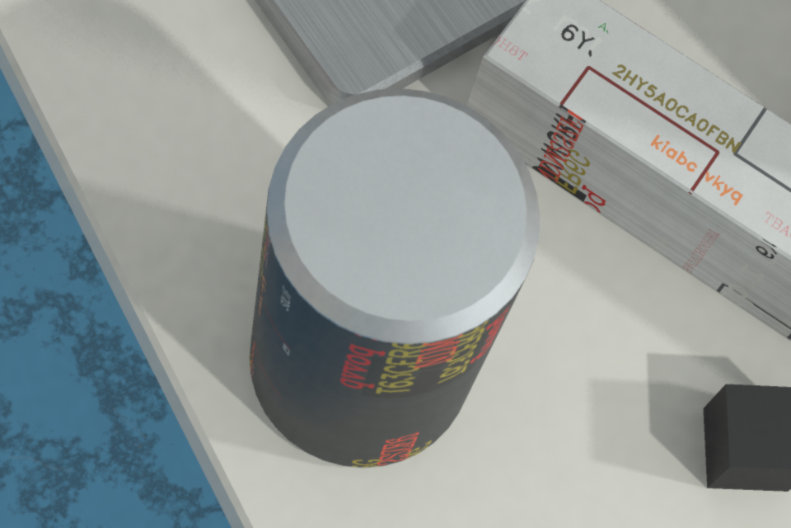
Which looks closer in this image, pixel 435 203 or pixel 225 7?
pixel 435 203

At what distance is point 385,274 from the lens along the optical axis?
0.433m

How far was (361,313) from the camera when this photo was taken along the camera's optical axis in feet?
1.408

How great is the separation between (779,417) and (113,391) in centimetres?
73.1

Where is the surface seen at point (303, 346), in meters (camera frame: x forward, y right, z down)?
(0.460, -0.023, 0.020)

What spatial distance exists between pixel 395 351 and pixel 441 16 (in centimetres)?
17.8

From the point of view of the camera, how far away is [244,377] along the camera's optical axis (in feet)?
1.796

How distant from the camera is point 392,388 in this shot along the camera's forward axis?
465 millimetres

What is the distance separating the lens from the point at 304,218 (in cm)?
43.6

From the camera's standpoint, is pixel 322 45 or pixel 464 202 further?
pixel 322 45

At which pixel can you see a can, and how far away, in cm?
[386,272], 43.3 cm

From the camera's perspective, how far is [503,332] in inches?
22.10

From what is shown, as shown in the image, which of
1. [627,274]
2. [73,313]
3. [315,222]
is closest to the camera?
[315,222]

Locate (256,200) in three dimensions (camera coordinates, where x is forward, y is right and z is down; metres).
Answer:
(0.568, -0.043, -0.020)

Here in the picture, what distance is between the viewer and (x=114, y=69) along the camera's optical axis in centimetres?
57.9

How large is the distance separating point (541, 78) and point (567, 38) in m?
0.016

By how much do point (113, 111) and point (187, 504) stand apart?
0.642m

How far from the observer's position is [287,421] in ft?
1.712
